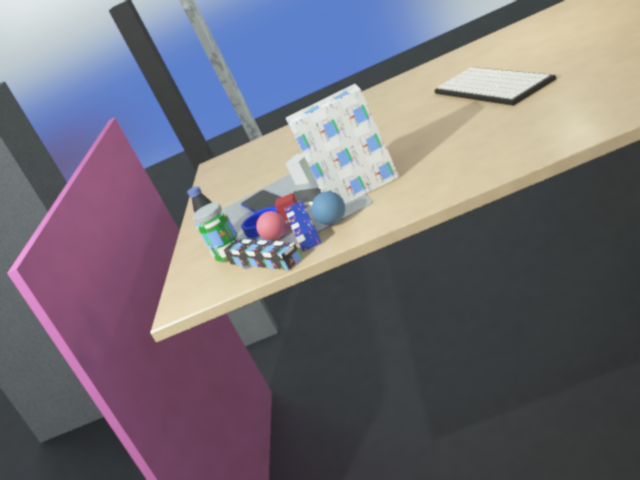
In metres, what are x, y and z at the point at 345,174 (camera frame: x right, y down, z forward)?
(0.055, -0.142, 1.900)

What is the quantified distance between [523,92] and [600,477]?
3.084ft

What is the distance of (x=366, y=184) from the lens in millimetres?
1916

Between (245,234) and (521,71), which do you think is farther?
(521,71)

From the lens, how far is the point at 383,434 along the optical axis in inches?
102.98

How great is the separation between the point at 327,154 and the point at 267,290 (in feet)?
1.09

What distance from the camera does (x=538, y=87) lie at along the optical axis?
2016mm

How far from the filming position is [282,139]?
2.57 m

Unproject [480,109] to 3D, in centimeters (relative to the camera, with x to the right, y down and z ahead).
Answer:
(38.1, -31.0, 207.8)

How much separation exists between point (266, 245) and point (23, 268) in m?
0.48

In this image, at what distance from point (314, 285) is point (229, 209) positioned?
1.50 metres

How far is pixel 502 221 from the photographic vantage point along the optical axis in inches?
136.03

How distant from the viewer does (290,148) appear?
2.46 metres

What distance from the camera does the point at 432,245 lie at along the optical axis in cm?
353.5

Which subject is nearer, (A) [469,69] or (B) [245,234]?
(B) [245,234]

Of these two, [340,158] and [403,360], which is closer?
[340,158]

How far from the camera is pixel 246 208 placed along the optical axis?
2170mm
